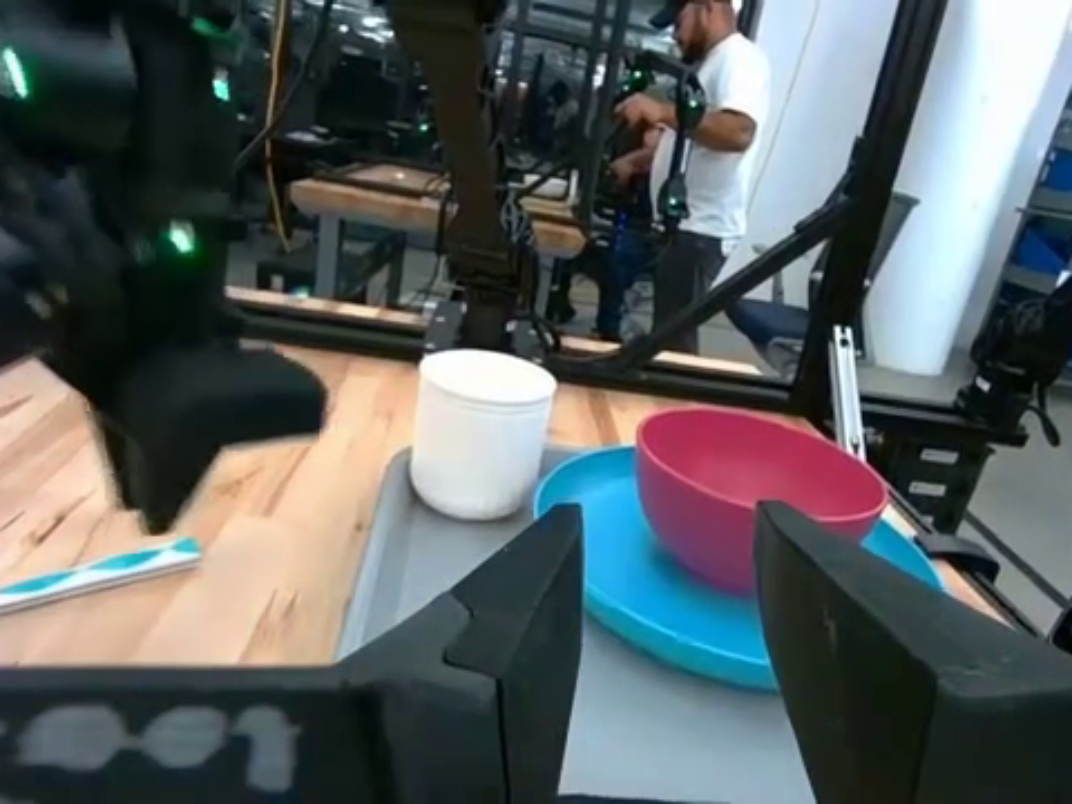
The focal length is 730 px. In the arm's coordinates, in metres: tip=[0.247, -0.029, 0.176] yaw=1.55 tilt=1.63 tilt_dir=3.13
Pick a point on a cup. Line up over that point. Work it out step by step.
Cup: at (481, 432)
Going straight down, the gripper lands: below the image
Gap right in the image ~ -0.070 m
Gap up in the image ~ 0.310 m
Image right, in the arm's axes = (cos(yaw), sin(yaw)) = (cos(1.55), sin(1.55)) = (0.021, 1.000)
Image up, in the arm's axes = (-sin(yaw), cos(yaw)) = (-1.000, 0.021)
Move = gap right * image right + gap up * image up = -0.070 * (0.021, 1.000) + 0.310 * (-1.000, 0.021) = (-0.311, -0.063) m
Goal = tip + move = (0.247, -0.029) + (-0.311, -0.063) = (-0.064, -0.092) m
Length of the move = sqrt((-0.311)**2 + (-0.063)**2) = 0.317 m
Lined up before moving (within 0.02 m)? 0.317 >= 0.02, so no
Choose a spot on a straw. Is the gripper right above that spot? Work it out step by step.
Straw: at (45, 586)
Going straight down, the gripper lands: below the image
Gap right in the image ~ -0.245 m
Gap up in the image ~ 0.196 m
Image right, in the arm's axes = (cos(yaw), sin(yaw)) = (cos(1.55), sin(1.55)) = (0.021, 1.000)
Image up, in the arm's axes = (-sin(yaw), cos(yaw)) = (-1.000, 0.021)
Move = gap right * image right + gap up * image up = -0.245 * (0.021, 1.000) + 0.196 * (-1.000, 0.021) = (-0.201, -0.241) m
Goal = tip + move = (0.247, -0.029) + (-0.201, -0.241) = (0.046, -0.270) m
Length of the move = sqrt((-0.201)**2 + (-0.241)**2) = 0.314 m
Lined up (within 0.02 m)? 0.314 >= 0.02, so no
